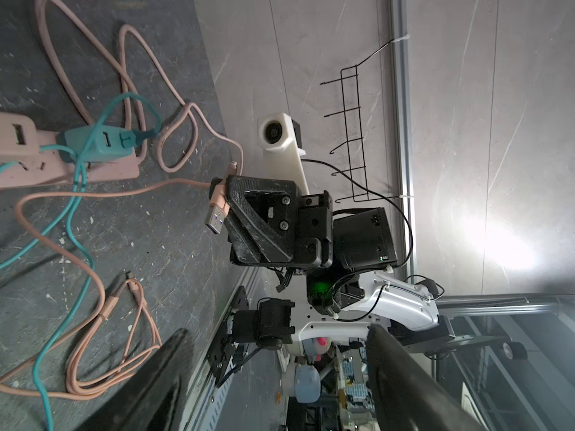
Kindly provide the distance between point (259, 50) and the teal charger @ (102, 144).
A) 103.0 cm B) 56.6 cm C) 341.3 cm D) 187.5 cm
B)
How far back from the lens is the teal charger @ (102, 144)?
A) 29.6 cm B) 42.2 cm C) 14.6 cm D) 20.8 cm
D)
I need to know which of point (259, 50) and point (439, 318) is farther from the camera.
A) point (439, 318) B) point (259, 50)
B)
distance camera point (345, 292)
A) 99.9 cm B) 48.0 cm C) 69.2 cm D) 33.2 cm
D)
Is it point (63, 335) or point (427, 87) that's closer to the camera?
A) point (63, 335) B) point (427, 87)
A)
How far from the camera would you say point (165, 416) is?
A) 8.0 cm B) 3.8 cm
A)
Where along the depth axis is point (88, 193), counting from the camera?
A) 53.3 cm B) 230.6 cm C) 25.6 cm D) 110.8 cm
C)
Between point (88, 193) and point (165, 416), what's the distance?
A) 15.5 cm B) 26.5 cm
B)
